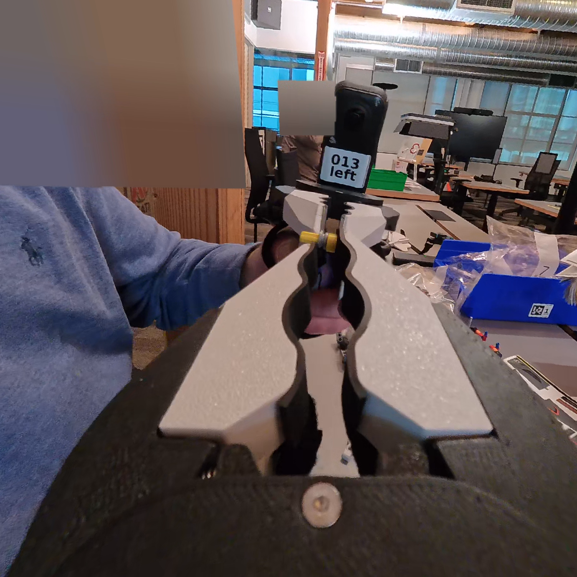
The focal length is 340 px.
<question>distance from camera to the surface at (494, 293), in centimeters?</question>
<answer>The camera is 58.8 centimeters from the surface at (494, 293).</answer>
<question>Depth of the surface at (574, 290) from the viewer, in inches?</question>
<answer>It's about 18.2 inches away.</answer>
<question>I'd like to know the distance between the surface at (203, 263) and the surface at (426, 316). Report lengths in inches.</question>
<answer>Roughly 13.5 inches in a straight line.</answer>
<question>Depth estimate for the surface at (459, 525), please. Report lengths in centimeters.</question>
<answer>4.7 centimeters, roughly.</answer>
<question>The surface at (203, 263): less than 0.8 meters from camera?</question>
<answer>yes</answer>
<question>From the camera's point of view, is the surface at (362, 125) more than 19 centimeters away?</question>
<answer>yes</answer>
